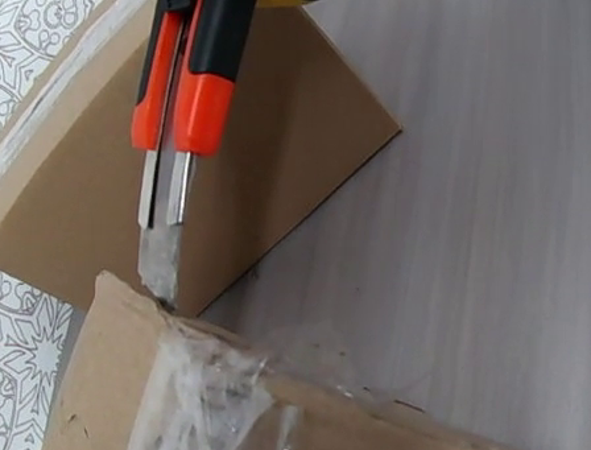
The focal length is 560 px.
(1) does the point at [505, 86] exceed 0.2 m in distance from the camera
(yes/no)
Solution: Yes
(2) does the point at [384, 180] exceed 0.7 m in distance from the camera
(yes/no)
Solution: No
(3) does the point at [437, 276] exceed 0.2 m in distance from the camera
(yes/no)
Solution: Yes
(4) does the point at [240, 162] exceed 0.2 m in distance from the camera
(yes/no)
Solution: Yes
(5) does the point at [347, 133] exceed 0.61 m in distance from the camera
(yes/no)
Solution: No
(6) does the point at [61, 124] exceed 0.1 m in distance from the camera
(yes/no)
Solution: Yes
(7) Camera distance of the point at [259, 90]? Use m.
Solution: 0.285
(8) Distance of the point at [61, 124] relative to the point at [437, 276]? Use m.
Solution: 0.213
